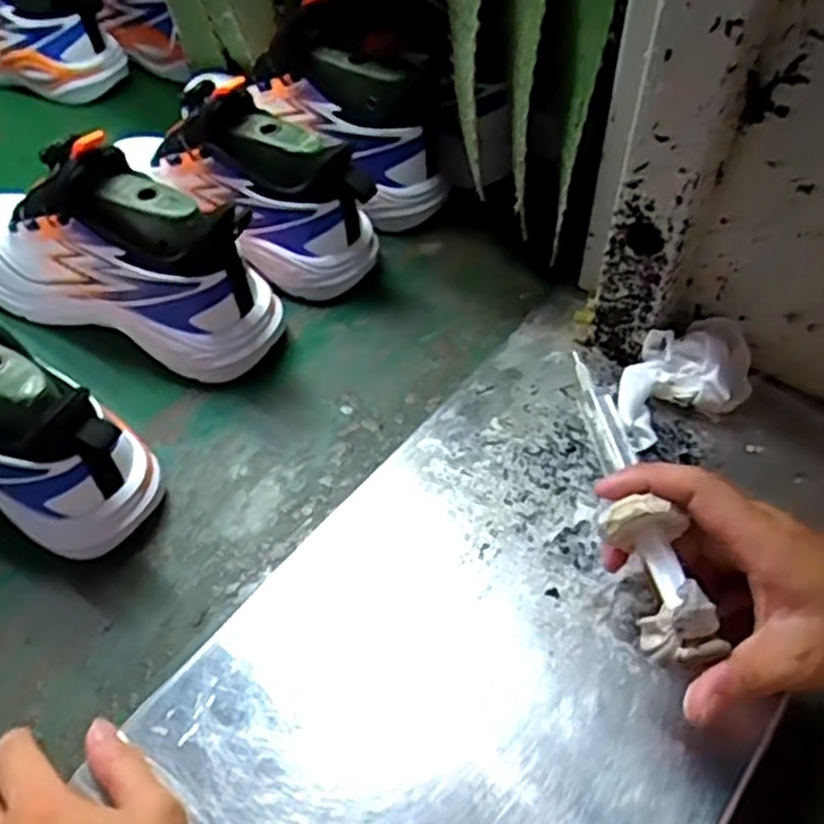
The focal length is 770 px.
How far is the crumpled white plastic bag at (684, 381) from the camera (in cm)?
46.3
